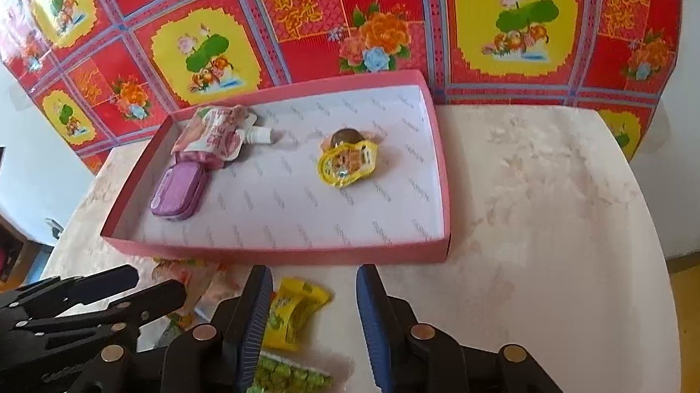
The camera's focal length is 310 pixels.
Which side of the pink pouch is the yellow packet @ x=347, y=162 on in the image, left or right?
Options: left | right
right
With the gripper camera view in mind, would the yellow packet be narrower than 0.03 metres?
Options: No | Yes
No
